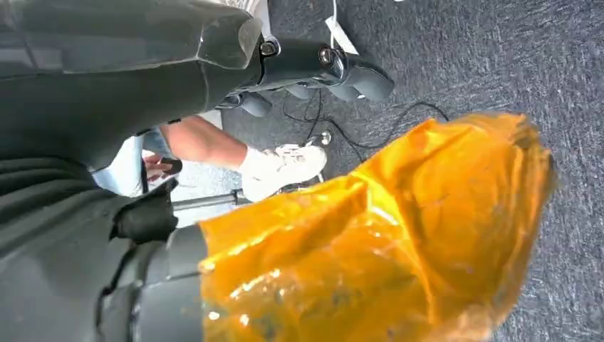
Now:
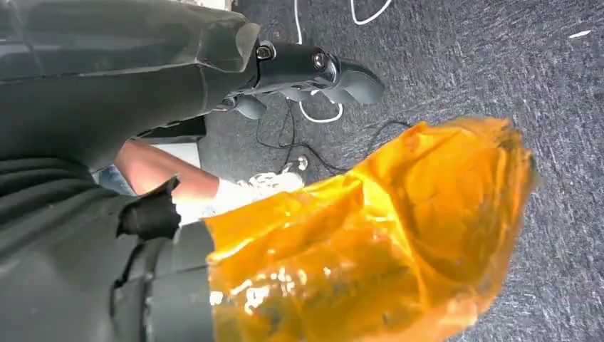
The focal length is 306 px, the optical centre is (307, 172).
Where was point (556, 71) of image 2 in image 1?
[597, 63]
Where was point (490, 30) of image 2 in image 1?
[533, 16]
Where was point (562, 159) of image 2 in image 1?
[589, 153]
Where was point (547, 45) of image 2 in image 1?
[591, 36]
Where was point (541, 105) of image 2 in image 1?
[576, 96]
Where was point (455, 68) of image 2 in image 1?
[491, 53]
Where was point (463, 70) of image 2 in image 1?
[499, 56]
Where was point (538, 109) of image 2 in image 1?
[572, 100]
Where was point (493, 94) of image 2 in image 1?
[527, 82]
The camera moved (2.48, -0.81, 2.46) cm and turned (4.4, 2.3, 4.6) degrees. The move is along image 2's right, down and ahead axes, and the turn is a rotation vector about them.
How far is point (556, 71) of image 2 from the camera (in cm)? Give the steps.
Match in image 1: (597, 63)
Lens distortion: small
With the camera's turn undone = (597, 63) rotated by (-4.4, -2.3, -4.6) degrees = (560, 71)
Parallax in x = 560 − 556 = 4 px, too small to triangulate
Depth by eye ≈ 41.5 cm
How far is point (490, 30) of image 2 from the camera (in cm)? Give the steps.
Match in image 1: (533, 16)
Lens distortion: small
With the camera's turn undone = (533, 16) rotated by (-4.4, -2.3, -4.6) degrees = (496, 32)
Parallax in x = 496 − 490 = 6 px, too small to triangulate
Depth by eye ≈ 47.0 cm
